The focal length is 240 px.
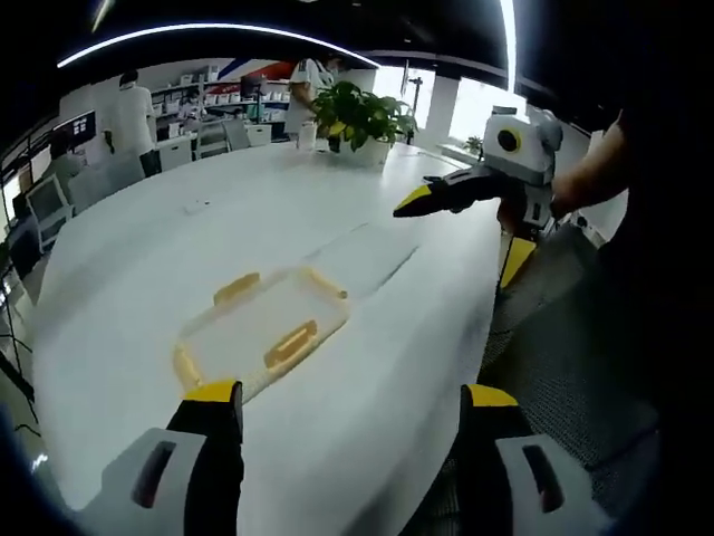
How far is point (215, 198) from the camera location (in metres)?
0.476

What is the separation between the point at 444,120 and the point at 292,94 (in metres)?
4.589

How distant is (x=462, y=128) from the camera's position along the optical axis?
416.2cm

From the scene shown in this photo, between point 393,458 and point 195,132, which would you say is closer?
point 393,458

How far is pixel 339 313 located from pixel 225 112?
540.5 centimetres

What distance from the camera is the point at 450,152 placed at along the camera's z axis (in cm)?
318.4

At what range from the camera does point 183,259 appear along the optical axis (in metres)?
0.295

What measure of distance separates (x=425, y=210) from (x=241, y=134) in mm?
2504

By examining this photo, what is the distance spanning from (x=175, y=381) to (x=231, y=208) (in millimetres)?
380

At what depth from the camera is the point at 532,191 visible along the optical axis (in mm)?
174

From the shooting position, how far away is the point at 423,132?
470.7 centimetres

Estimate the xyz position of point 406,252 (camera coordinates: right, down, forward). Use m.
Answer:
(0.089, -0.039, 0.385)

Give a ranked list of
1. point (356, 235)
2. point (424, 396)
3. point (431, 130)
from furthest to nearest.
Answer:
point (431, 130), point (356, 235), point (424, 396)

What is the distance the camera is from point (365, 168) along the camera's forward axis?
809mm

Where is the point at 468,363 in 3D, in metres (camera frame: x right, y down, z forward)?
(0.128, 0.097, 0.230)

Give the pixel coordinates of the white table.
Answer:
[167, 223]

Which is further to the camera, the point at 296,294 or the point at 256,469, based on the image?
the point at 296,294

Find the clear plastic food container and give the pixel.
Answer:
[262,324]

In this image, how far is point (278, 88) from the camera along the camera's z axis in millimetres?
3696

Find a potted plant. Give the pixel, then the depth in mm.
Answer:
(357, 112), 651 mm
